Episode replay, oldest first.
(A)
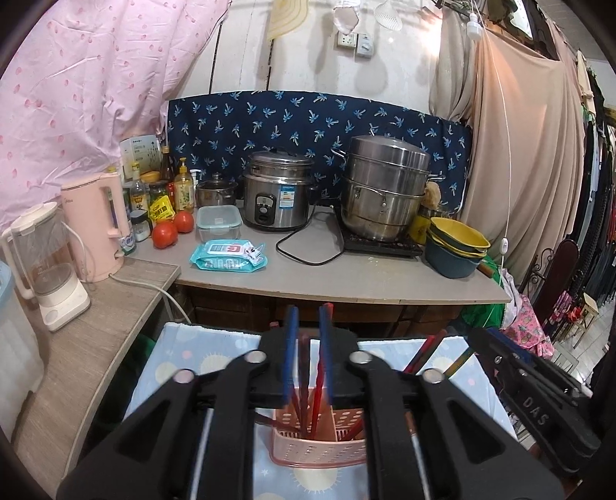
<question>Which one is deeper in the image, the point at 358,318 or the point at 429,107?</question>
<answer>The point at 429,107</answer>
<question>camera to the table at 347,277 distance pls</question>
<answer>0.626 m</answer>
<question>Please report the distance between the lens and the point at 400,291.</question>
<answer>0.601 m</answer>
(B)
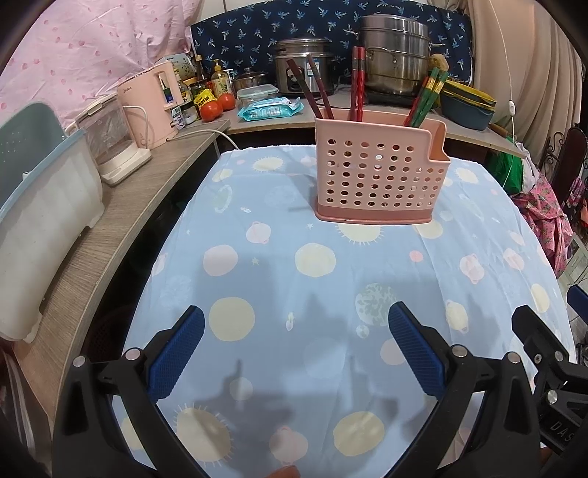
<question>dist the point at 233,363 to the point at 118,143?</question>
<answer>0.650 m</answer>
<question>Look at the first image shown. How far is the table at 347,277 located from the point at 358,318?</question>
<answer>0.184 m</answer>
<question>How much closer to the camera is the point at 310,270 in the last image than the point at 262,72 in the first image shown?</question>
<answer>0.598 m</answer>
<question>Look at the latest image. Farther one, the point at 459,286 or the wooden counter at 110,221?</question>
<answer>The wooden counter at 110,221</answer>
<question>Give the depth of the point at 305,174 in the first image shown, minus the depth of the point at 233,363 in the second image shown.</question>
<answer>0.576 m</answer>
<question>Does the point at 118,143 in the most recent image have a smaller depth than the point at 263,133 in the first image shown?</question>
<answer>Yes</answer>
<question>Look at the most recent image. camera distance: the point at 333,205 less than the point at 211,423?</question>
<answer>No</answer>
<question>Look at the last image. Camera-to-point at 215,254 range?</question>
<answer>0.289 m</answer>
